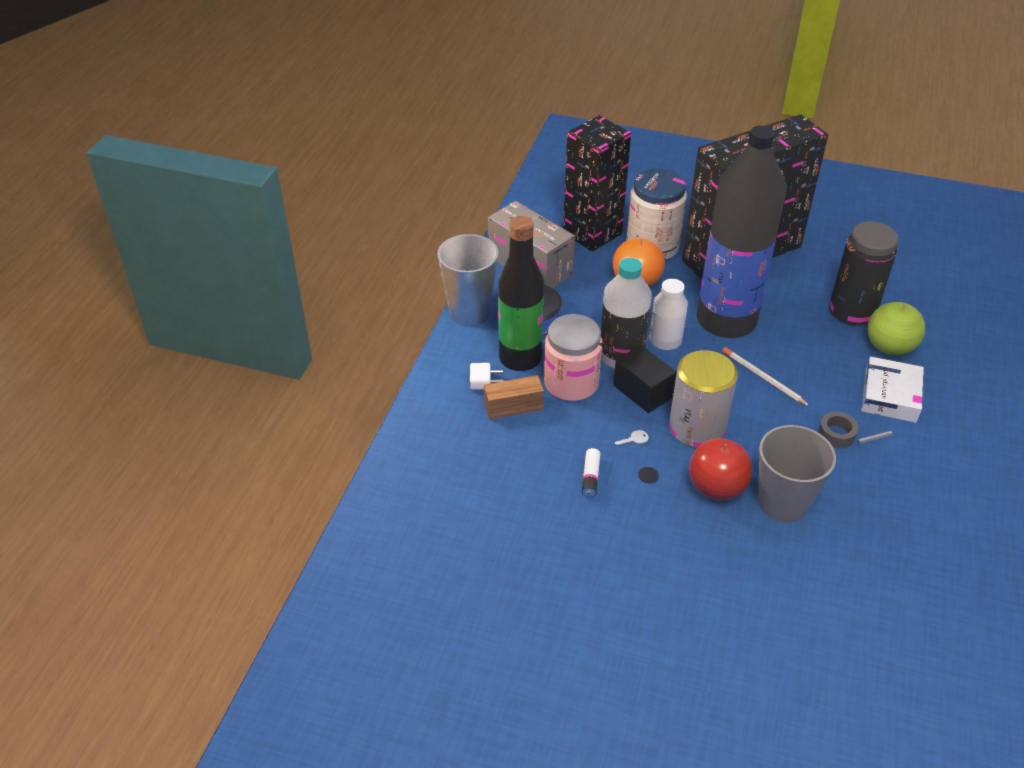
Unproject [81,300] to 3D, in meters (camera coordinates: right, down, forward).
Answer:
(-1.176, -0.228, 2.927)

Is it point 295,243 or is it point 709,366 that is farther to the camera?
point 295,243

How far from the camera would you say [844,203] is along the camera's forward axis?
69.23 inches

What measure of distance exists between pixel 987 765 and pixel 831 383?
21.47 inches

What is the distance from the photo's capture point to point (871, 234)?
1.467 metres

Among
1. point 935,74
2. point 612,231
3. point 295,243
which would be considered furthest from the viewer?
point 935,74

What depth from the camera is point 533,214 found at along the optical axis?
1609 mm

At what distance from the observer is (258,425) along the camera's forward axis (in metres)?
2.603

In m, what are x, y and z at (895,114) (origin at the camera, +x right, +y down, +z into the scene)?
(1.287, -0.905, 3.597)

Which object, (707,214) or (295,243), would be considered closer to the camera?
(707,214)

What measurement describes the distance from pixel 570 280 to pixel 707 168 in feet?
0.863

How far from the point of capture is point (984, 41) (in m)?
3.951

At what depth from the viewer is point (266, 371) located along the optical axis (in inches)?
107.24

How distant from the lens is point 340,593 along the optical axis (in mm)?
1228

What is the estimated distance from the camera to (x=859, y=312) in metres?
1.523

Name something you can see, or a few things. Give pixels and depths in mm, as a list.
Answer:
- bottle [742,239]: 1406 mm

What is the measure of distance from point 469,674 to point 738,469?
40.0cm

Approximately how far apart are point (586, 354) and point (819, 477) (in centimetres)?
33.4
